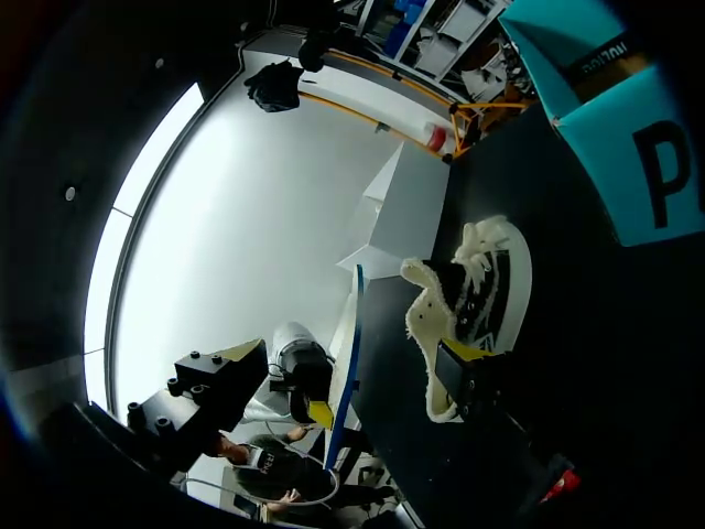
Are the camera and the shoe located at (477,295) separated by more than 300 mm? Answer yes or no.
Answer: No
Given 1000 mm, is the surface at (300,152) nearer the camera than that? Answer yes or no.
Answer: No
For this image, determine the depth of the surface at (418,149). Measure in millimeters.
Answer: It's 503 mm away.
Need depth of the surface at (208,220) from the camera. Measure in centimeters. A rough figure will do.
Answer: Approximately 151 cm.
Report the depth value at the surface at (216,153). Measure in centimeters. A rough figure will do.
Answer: Somewhere near 156 cm.
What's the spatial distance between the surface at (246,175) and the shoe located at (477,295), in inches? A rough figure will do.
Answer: It's about 72 in.
